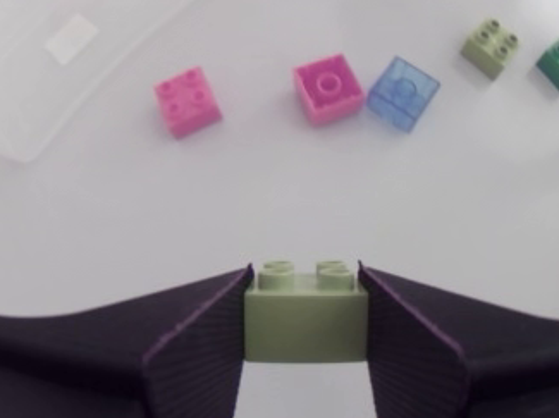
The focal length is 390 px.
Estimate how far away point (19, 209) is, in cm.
21.3
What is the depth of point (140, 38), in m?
0.25
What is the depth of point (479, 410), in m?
0.04
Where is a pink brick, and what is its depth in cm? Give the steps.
Position in the image: (331, 92)
Edge pixels: (302, 98), (356, 80)
Span in the image = sqrt((356 - 302)**2 + (98 - 80)**2) = 57 px
True span ~ 3.2 cm
Depth = focal length * true span / span in the image = 390 * 3.2 / 57 = 21.9 cm
